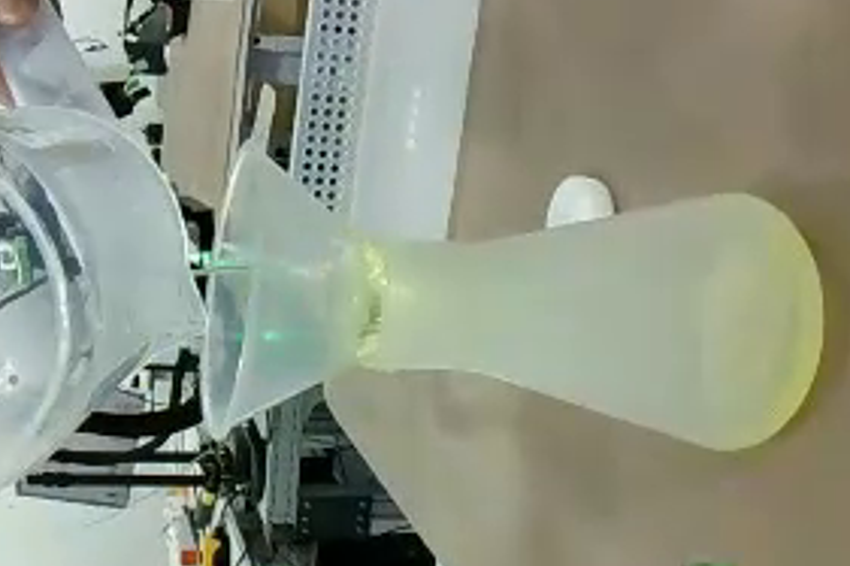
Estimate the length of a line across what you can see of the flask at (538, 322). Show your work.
True size ≈ 17.2 cm
Endpoints: (358, 322), (824, 322)
Size in pixels = 824 − 358 = 466 px
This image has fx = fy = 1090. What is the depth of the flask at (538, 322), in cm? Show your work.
Depth = focal length × true size ÷ size in pixels = 1090 × 17.2 ÷ 466 = 40.2 cm
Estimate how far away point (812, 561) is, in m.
0.401
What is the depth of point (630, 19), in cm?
54.3
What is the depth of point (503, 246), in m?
0.380
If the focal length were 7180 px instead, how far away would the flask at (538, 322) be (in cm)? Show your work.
Depth = focal length × true size ÷ size in pixels = 7180 × 17.2 ÷ 466 = 265.0 cm
